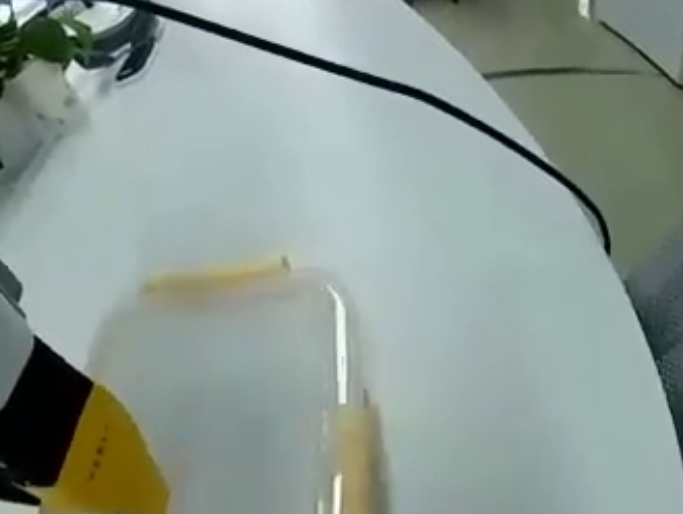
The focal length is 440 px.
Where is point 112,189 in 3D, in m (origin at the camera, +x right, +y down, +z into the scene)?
(-0.205, -0.071, 0.364)

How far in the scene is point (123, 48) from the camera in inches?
24.60

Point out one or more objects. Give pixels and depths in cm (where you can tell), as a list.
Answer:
- black cable (417,92)
- white table (501,328): 20.9 cm
- clear plastic container (222,452)

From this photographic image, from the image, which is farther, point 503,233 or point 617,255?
point 617,255

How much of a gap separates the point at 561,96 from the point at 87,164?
6.169 feet

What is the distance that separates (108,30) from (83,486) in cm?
77.6

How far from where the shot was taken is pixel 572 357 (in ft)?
0.629

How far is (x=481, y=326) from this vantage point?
21.2cm

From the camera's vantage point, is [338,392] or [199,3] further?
[199,3]

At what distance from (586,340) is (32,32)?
24.86 inches

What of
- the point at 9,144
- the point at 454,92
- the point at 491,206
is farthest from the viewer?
the point at 9,144

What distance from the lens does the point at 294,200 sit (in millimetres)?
295

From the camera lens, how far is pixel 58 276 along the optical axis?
0.307m

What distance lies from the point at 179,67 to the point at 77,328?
0.400 metres

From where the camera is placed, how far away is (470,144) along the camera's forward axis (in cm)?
30.1

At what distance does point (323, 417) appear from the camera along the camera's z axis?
0.636ft

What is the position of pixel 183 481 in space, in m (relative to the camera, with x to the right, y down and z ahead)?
(-0.076, 0.108, 0.183)

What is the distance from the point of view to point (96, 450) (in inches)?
2.71
